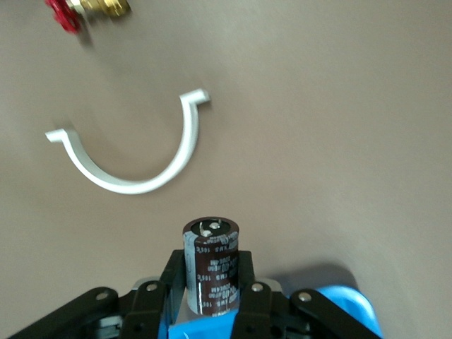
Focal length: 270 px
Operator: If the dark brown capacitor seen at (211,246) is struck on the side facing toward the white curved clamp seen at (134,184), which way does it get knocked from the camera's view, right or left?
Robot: right
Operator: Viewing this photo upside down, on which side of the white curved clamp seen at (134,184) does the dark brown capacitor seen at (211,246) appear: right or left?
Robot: left
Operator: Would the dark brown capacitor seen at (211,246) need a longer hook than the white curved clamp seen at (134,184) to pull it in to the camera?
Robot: no
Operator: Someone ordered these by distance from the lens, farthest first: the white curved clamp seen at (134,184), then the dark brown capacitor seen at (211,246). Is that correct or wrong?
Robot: correct
